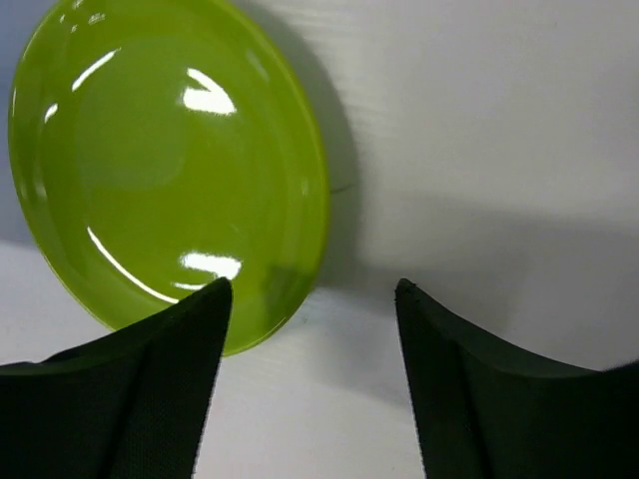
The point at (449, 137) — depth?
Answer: 12.9 cm
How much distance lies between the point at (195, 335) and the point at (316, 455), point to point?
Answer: 11.6 cm
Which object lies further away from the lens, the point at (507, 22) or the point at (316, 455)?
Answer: the point at (316, 455)
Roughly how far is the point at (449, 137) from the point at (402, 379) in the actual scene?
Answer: 9.8 cm
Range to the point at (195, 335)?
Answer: 10.9 cm
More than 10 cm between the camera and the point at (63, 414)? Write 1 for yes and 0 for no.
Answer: 0
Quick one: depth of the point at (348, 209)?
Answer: 14.7 cm
